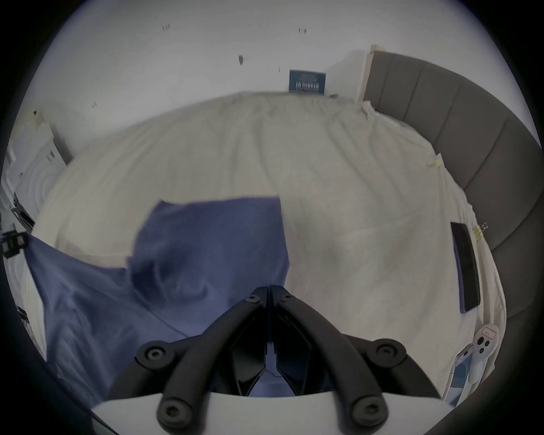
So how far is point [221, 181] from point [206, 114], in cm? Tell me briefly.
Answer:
A string stretched from point [221, 181] to point [206, 114] would measure 35.5 centimeters.
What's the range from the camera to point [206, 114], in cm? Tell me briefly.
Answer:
In camera coordinates, point [206, 114] has a depth of 41.6 centimeters.
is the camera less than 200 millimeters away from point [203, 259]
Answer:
yes
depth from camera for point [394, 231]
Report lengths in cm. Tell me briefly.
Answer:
Along the camera's viewing axis, point [394, 231] is 17.7 centimeters out.
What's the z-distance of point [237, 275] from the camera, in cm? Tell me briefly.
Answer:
The distance from the camera to point [237, 275] is 14.9 centimeters.
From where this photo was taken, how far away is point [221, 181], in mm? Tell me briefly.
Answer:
The distance from the camera to point [221, 181] is 231 millimeters.
